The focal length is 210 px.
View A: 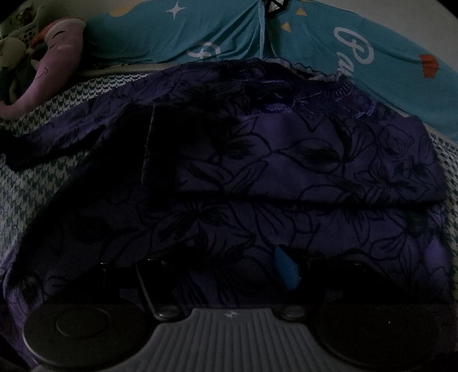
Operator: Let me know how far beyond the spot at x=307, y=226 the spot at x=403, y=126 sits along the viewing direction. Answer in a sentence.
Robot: The extra depth of the spot at x=403, y=126 over the spot at x=307, y=226 is 6.2 cm.
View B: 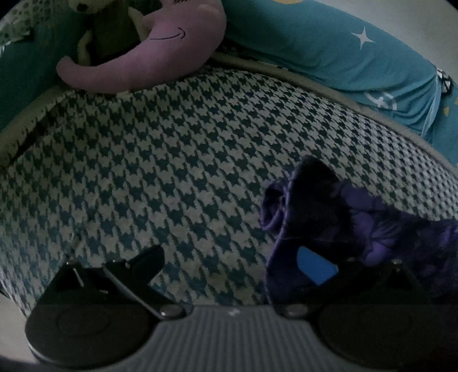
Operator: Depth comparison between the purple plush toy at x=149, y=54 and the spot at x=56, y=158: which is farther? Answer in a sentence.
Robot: Between the spot at x=56, y=158 and the purple plush toy at x=149, y=54, the one that lies farther from the camera is the purple plush toy at x=149, y=54.
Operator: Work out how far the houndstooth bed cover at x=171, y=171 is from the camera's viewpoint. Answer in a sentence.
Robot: The camera sees the houndstooth bed cover at x=171, y=171 at a depth of 21.4 cm.
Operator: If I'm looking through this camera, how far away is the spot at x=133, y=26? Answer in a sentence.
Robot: The distance from the camera to the spot at x=133, y=26 is 26.2 cm.
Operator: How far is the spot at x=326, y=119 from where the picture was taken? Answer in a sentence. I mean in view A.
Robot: The camera is separated from the spot at x=326, y=119 by 21.7 cm.
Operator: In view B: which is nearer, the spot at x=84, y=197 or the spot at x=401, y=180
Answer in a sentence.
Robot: Looking at the spot at x=84, y=197 and the spot at x=401, y=180, what sits nearer the lens is the spot at x=84, y=197.
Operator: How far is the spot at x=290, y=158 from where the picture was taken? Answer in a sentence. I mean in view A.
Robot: The depth of the spot at x=290, y=158 is 20.0 cm.
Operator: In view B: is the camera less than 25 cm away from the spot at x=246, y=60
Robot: no
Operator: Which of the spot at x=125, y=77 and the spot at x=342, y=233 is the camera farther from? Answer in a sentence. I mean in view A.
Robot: Of the spot at x=125, y=77 and the spot at x=342, y=233, the one with the larger depth is the spot at x=125, y=77.
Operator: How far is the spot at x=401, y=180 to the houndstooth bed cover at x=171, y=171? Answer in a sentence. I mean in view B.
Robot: The distance from the spot at x=401, y=180 to the houndstooth bed cover at x=171, y=171 is 31.3 cm.
